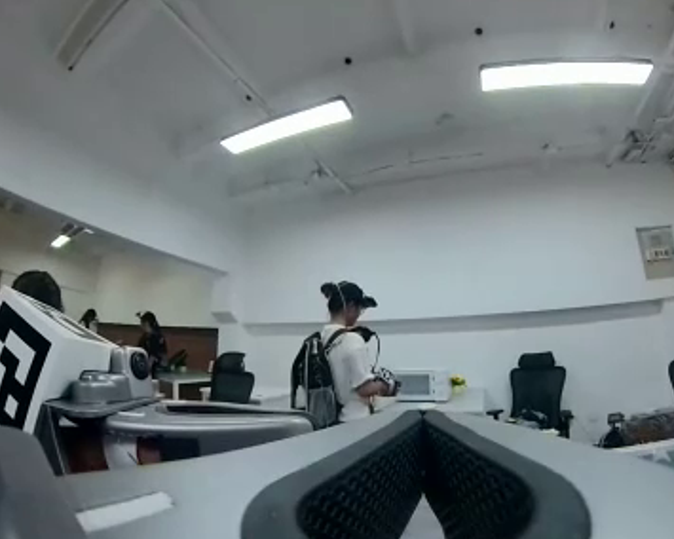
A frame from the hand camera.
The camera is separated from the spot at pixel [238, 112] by 2.8 m.
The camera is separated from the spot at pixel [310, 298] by 3.4 m.
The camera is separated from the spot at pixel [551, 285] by 2.2 m.
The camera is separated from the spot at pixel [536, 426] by 1.6 m.
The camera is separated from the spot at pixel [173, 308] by 4.5 m.
